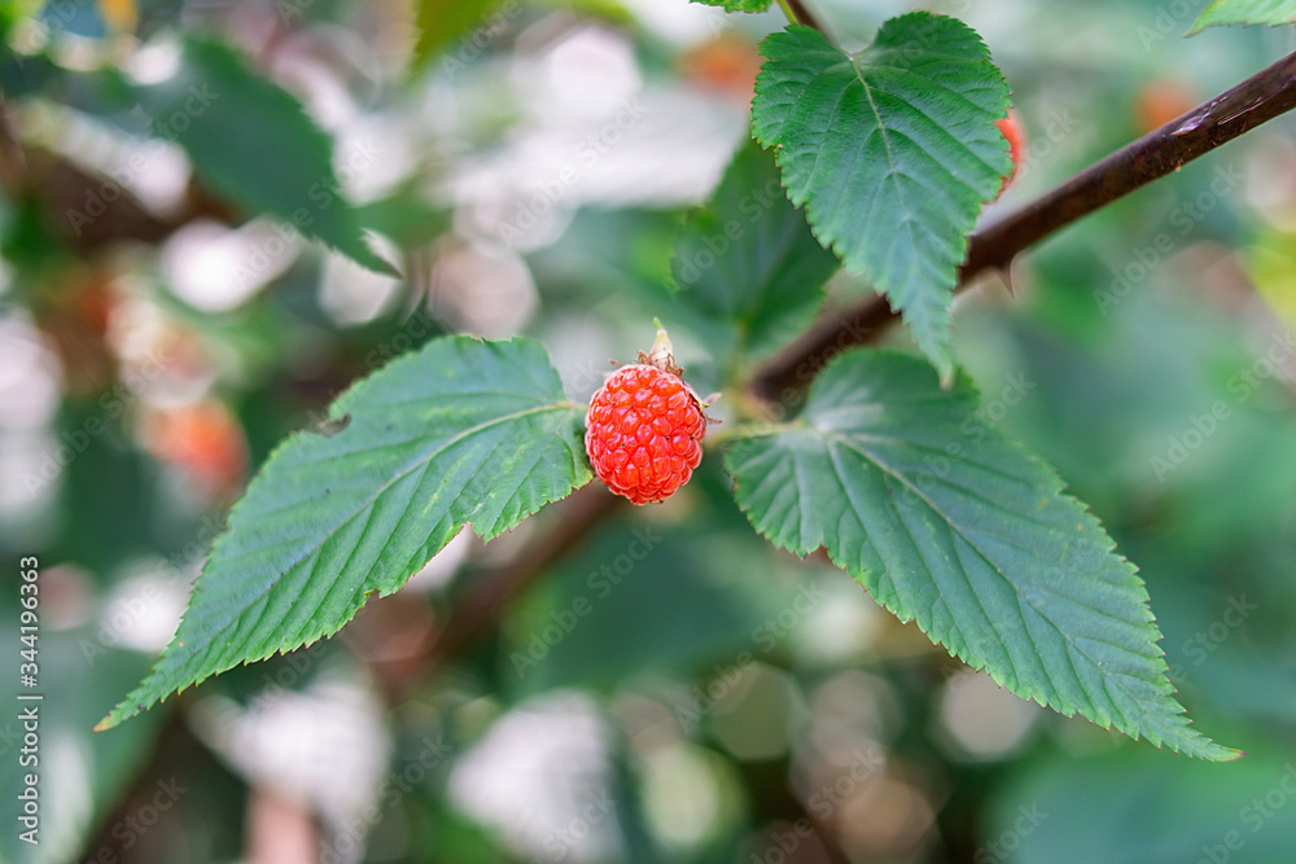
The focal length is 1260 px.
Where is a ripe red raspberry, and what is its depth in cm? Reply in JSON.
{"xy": [646, 428], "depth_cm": 14.4}
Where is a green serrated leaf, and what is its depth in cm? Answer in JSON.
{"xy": [963, 540], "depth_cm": 14.4}
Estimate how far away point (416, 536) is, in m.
0.137
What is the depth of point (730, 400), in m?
0.184
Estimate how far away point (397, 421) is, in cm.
14.9
